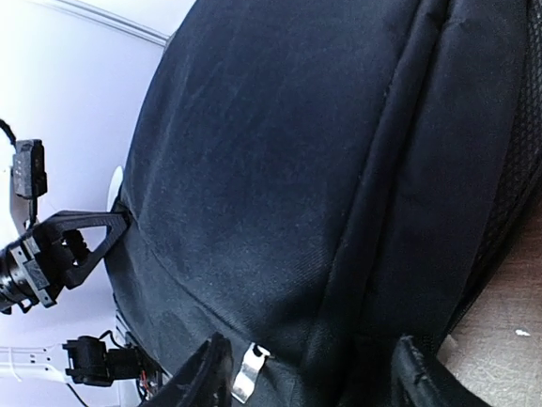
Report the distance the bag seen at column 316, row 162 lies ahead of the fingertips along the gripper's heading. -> 6.4 centimeters
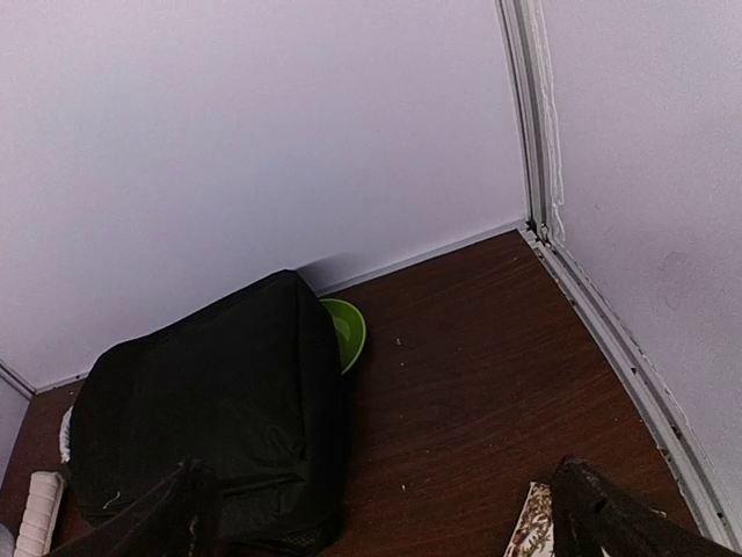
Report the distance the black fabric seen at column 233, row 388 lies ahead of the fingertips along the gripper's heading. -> 23.9 centimeters
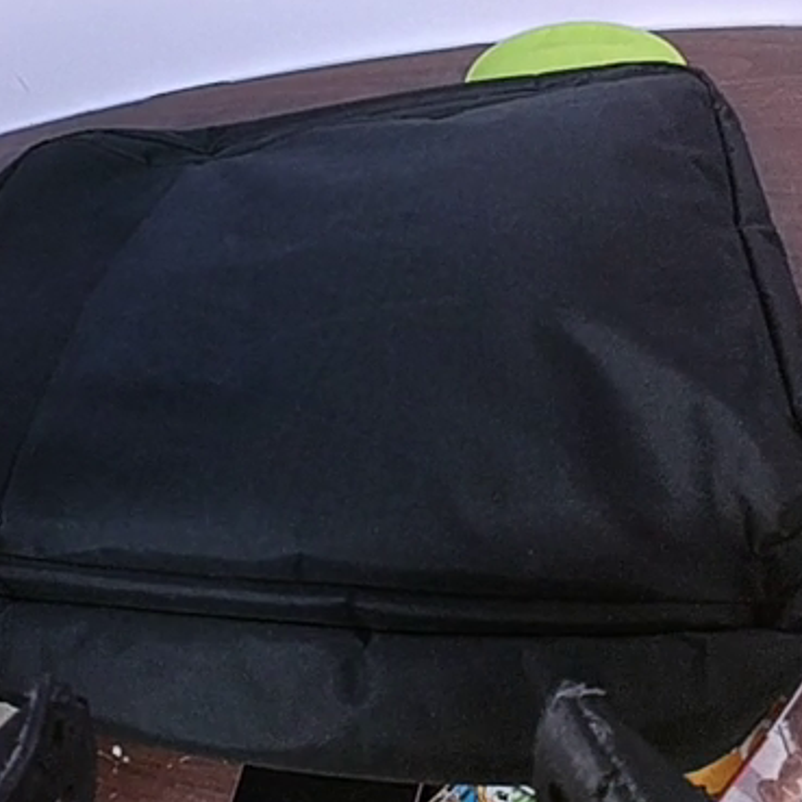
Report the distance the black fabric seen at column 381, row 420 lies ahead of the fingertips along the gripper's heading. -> 12.7 centimeters
